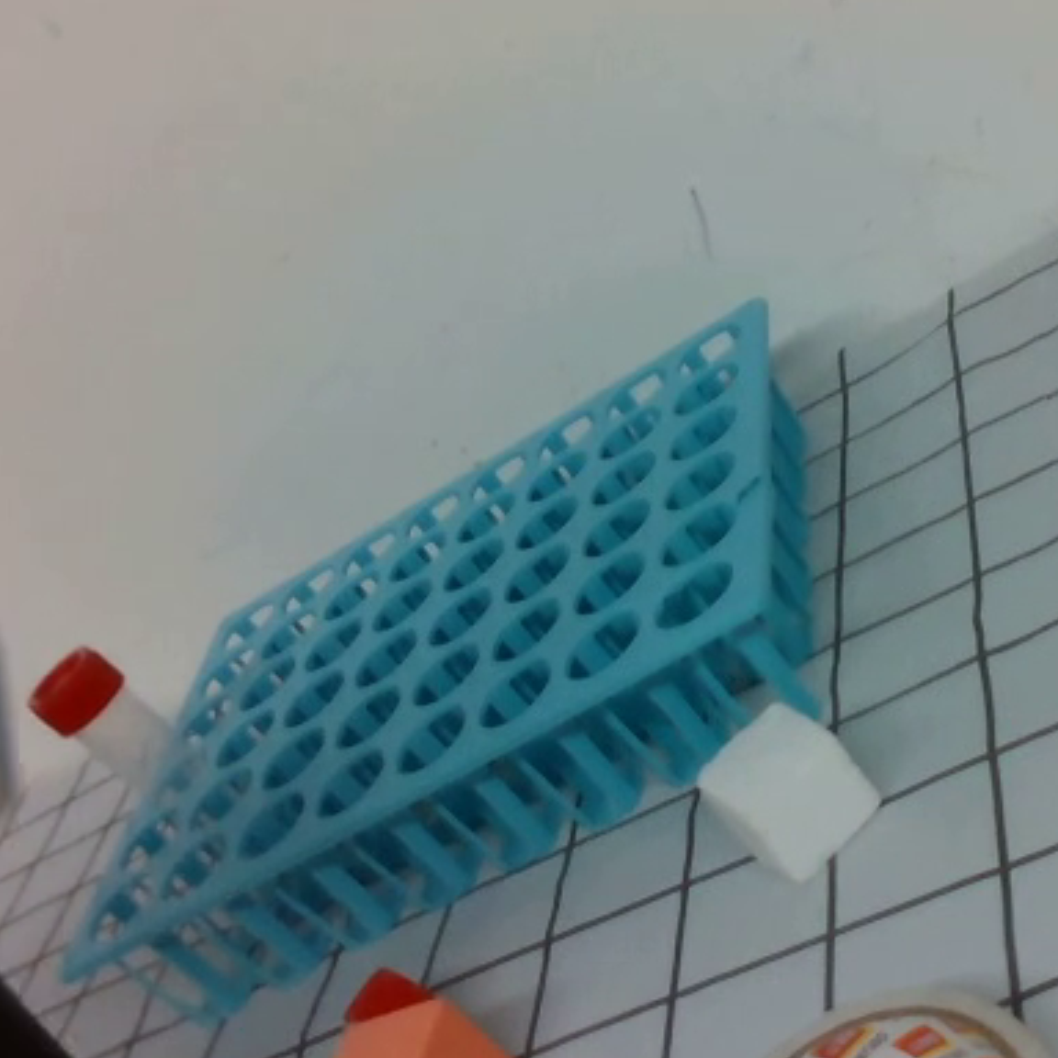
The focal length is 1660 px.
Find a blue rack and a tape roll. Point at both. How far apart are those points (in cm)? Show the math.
Blue rack: at (478, 681), depth ≈ 49.9 cm
Tape roll: at (869, 1042), depth ≈ 35.3 cm
Gap across the image ≈ 12.4 cm
Depth gap = 49.9 − 35.3 = 14.6 cm
Straight-line distance = √(gap across the image² + depth gap²) = √(12.4² + 14.6²) = 19.2 cm
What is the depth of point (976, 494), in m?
0.503
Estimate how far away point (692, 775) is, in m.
0.478
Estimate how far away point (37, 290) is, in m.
0.672
